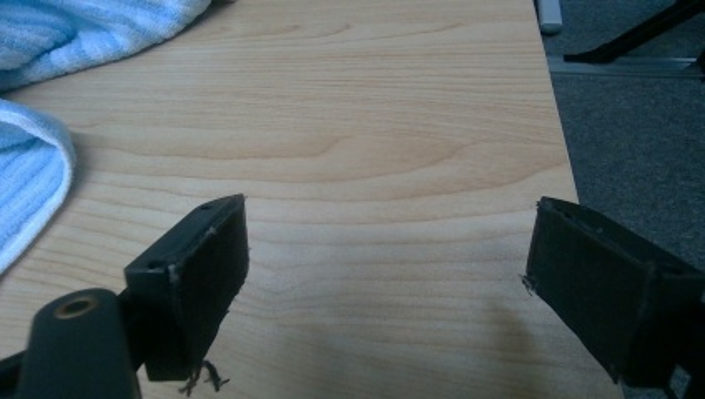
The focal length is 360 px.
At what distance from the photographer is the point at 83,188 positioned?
16.4 cm

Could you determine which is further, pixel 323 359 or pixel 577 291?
pixel 323 359

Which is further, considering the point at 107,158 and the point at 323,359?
the point at 107,158

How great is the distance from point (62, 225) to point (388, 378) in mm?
147

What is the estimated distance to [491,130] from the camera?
15.7 centimetres

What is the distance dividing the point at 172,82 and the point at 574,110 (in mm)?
1121

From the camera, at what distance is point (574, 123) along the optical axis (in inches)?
39.26

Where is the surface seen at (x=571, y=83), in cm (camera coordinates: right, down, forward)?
(66.7, -35.1, 109.2)

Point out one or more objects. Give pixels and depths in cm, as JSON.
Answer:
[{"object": "towel", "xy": [50, 67], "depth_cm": 22.0}]

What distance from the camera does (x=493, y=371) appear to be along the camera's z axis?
10.2cm

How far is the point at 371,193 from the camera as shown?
0.472 ft

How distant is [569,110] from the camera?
1.030 m

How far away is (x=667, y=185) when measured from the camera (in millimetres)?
851

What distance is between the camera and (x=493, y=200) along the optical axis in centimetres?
13.6

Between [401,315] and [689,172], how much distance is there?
1.100 meters

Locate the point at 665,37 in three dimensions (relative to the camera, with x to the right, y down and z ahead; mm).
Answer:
(1016, -524, 1164)

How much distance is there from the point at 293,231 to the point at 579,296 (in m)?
0.094

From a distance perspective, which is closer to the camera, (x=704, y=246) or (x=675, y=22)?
(x=704, y=246)
